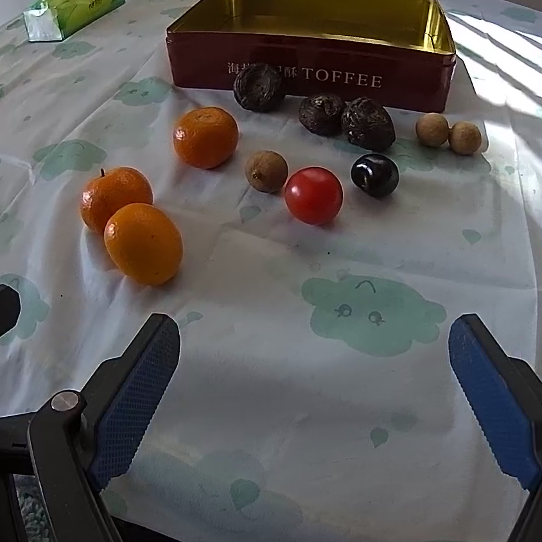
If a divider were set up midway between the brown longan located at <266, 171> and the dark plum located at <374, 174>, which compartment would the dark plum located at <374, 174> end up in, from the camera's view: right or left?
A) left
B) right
B
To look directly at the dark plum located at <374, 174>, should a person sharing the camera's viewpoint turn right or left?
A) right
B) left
A
